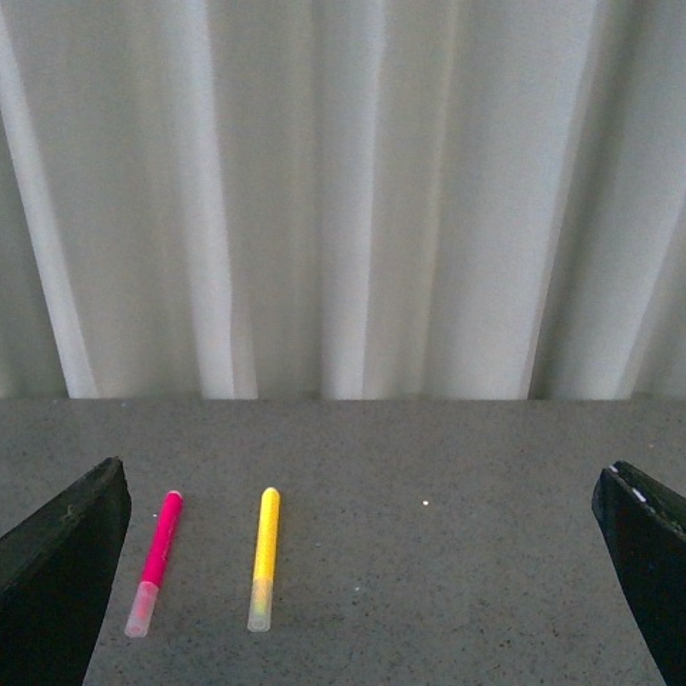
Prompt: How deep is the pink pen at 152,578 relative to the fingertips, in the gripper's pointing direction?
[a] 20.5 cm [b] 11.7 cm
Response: a

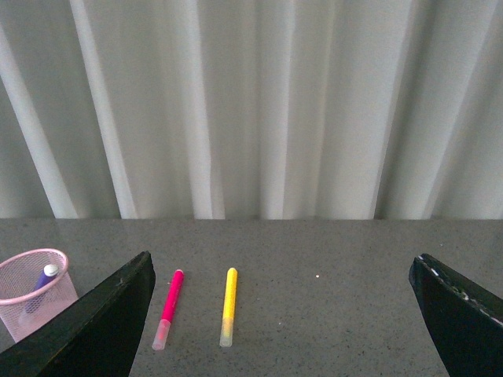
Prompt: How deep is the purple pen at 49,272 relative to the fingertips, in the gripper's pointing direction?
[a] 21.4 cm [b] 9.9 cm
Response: a

